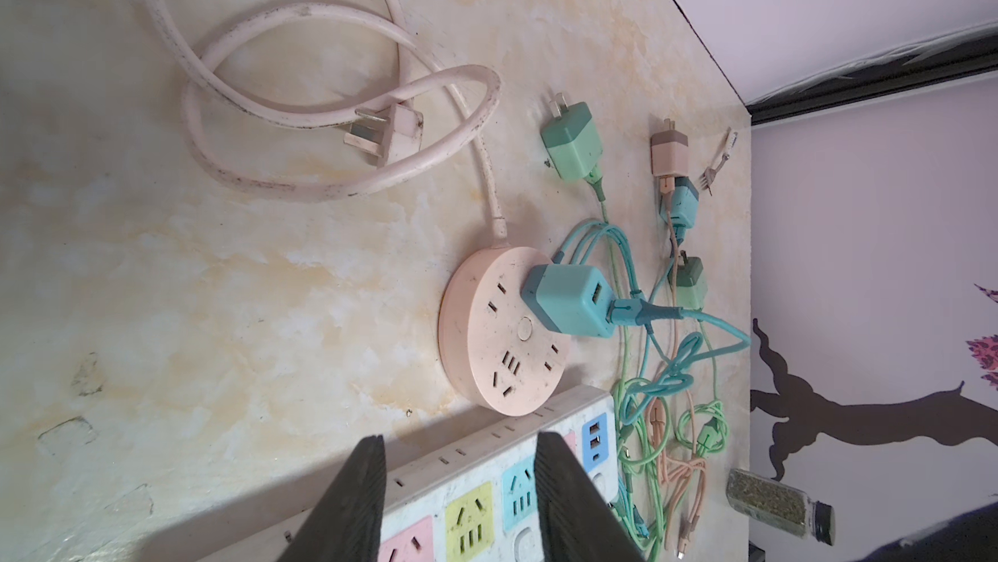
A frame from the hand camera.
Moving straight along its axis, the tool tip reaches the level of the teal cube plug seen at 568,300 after 12 cm.
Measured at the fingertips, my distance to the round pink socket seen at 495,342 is 14 cm.
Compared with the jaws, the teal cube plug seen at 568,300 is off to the right.
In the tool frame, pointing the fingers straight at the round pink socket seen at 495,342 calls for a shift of 3 cm to the right and 7 cm down.
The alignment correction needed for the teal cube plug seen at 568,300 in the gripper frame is 7 cm to the right and 4 cm down.
